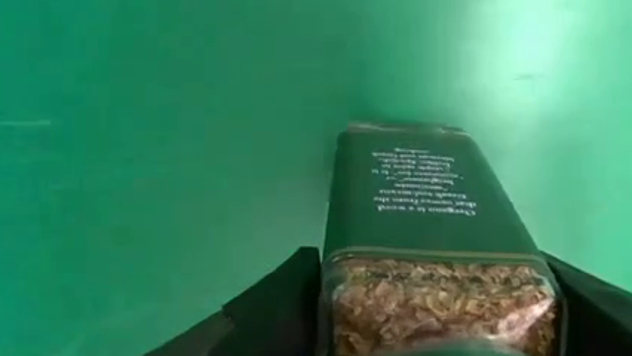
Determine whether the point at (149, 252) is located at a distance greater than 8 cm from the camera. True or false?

true

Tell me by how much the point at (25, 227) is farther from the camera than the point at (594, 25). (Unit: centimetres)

Depth difference is 4.8 cm.

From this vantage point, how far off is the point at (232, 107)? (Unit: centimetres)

17.0 cm from the camera.

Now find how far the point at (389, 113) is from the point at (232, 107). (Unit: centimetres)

~5.4 cm

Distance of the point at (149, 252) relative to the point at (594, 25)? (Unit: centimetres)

About 17.5 cm.

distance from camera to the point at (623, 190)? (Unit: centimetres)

15.5 cm.

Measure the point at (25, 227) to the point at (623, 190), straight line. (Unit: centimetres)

21.8 cm

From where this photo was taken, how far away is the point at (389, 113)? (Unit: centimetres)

Roughly 16.1 cm from the viewpoint.

